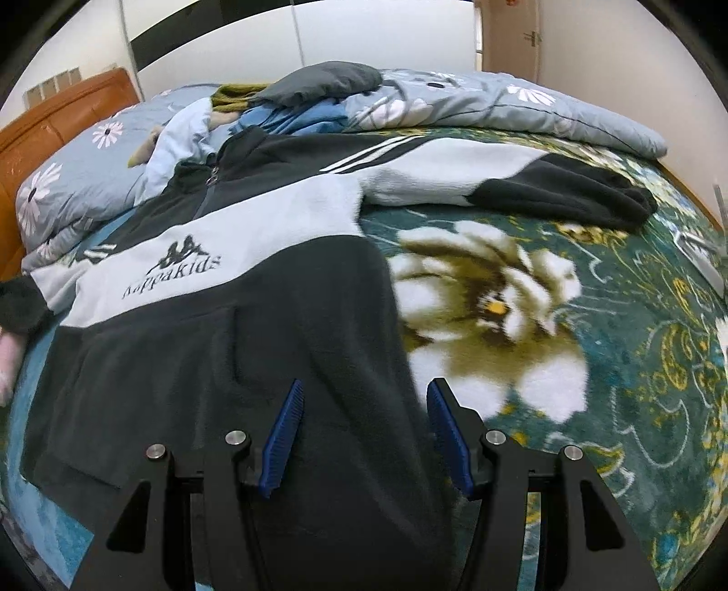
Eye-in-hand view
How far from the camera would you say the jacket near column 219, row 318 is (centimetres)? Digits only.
16.1
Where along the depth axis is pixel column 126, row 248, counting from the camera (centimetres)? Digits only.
27.5
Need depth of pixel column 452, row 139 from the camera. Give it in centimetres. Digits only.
28.1
